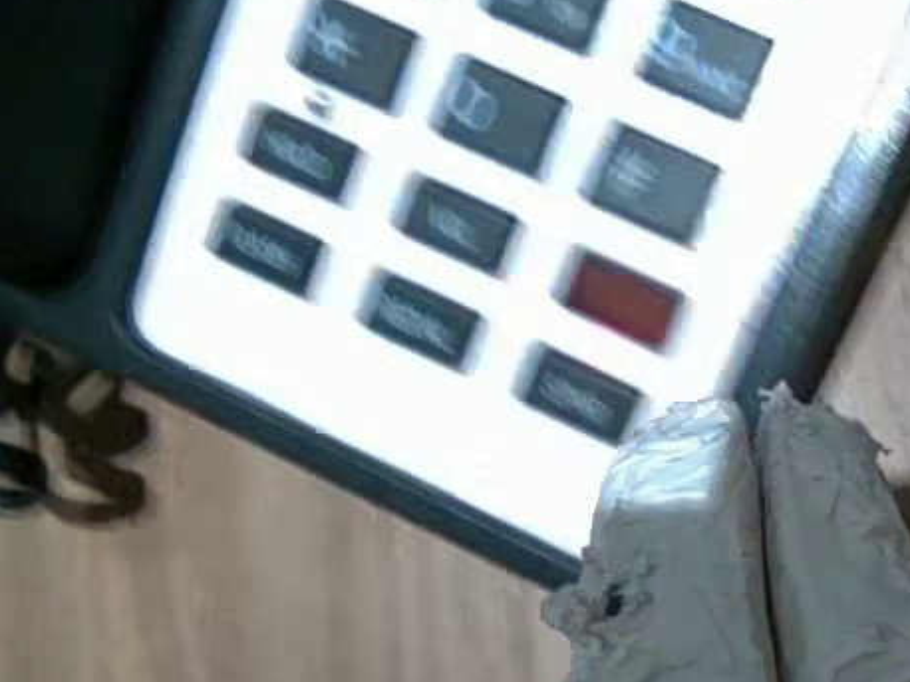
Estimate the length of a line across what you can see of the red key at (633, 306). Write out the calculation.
Real size ≈ 1.3 cm
Edge pixels: (570, 278), (670, 323)
Apparent size = √((670 − 570)² + (323 − 278)²) = 110 px
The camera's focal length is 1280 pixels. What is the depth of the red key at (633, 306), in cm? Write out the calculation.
Depth = focal length × real size / apparent size = 1280 × 1.3 / 110 = 15.1 cm
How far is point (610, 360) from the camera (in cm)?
15.7
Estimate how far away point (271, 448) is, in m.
0.169
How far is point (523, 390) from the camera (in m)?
0.160
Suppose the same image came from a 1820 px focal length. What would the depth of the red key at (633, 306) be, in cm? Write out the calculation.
Depth = focal length × real size / apparent size = 1820 × 1.3 / 110 = 21.5 cm
